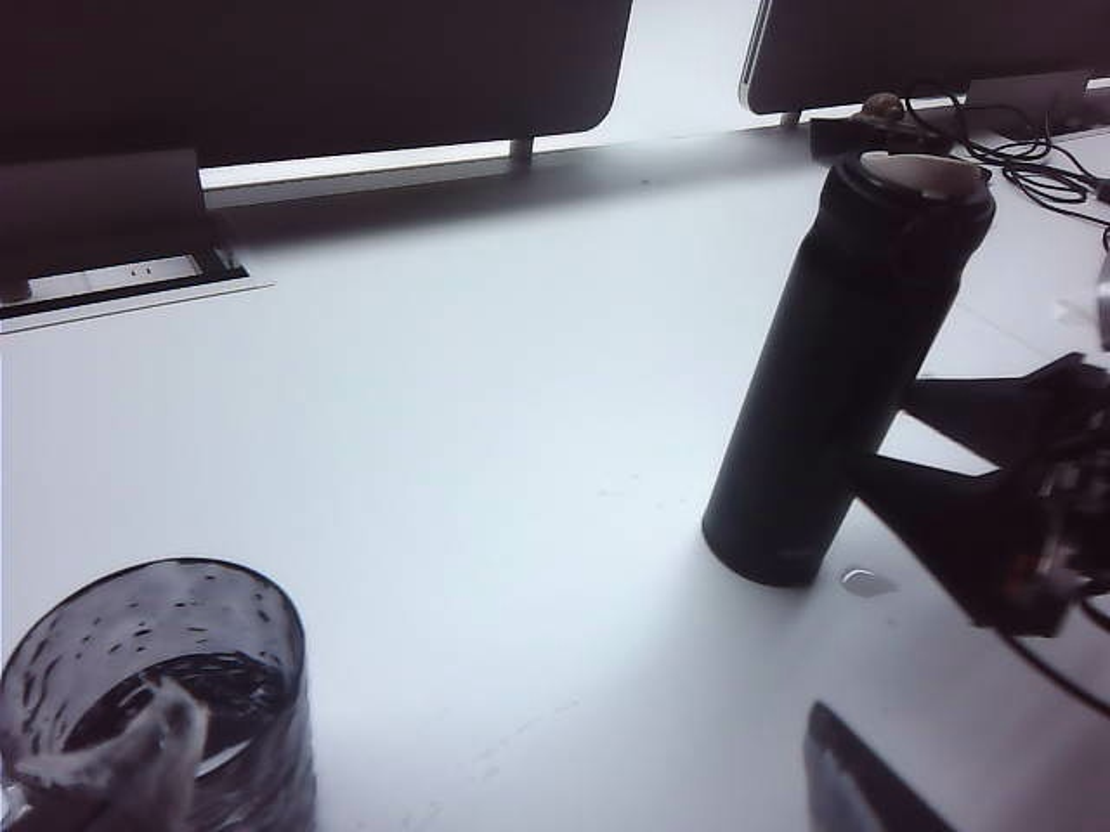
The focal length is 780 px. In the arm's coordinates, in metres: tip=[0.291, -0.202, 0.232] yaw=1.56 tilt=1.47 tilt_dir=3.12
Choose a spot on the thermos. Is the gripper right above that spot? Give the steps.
Thermos: at (850, 364)
Going straight down, the gripper lands: below the picture
Error right in the picture ≈ 0.130 m
Error up in the picture ≈ 0.225 m
Picture right, in the arm's axes = (cos(yaw), sin(yaw)) = (cos(1.56), sin(1.56)) = (0.011, 1.000)
Picture up, in the arm's axes = (-sin(yaw), cos(yaw)) = (-1.000, 0.011)
Move = error right × picture right + error up × picture up = 0.130 × (0.011, 1.000) + 0.225 × (-1.000, 0.011) = (-0.224, 0.132) m
Target = tip + move = (0.291, -0.202) + (-0.224, 0.132) = (0.067, -0.070) m
Distance to move = √((-0.224)² + 0.132²) = 0.260 m
Lined up (within 0.02 m)? 0.260 ≥ 0.02, so no
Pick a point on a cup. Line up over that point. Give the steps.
Cup: at (158, 695)
Going straight down, the gripper lands: below the picture
Error right in the picture ≈ -0.113 m
Error up in the picture ≈ 0.102 m
Picture right, in the arm's axes = (cos(yaw), sin(yaw)) = (cos(1.56), sin(1.56)) = (0.011, 1.000)
Picture up, in the arm's axes = (-sin(yaw), cos(yaw)) = (-1.000, 0.011)
Move = error right × picture right + error up × picture up = -0.113 × (0.011, 1.000) + 0.102 × (-1.000, 0.011) = (-0.103, -0.112) m
Target = tip + move = (0.291, -0.202) + (-0.103, -0.112) = (0.188, -0.314) m
Distance to move = √((-0.103)² + (-0.112)²) = 0.152 m
Lined up before moving (within 0.02 m)? 0.152 ≥ 0.02, so no
